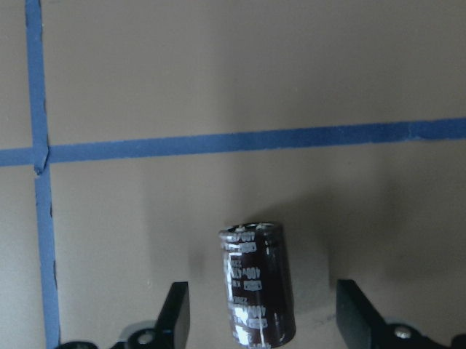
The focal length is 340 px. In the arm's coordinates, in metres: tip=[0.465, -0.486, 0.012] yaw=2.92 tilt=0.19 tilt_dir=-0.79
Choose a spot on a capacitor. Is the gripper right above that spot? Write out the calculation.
Capacitor: at (258, 280)
Spot straight below the gripper: (261, 296)
Gap right in the image ≈ 0.001 m
Gap up in the image ≈ 0.014 m
Image right, in the arm's axes = (cos(yaw), sin(yaw)) = (cos(2.92), sin(2.92)) = (-0.976, 0.220)
Image up, in the arm's axes = (-sin(yaw), cos(yaw)) = (-0.220, -0.976)
Move = gap right * image right + gap up * image up = 0.001 * (-0.976, 0.220) + 0.014 * (-0.220, -0.976) = (-0.004, -0.013) m
Goal = tip + move = (0.465, -0.486) + (-0.004, -0.013) = (0.461, -0.499) m
Length of the move = sqrt((-0.004)^2 + (-0.013)^2) = 0.014 m
Lined up (within 0.02 m)? 0.014 < 0.02, so yes
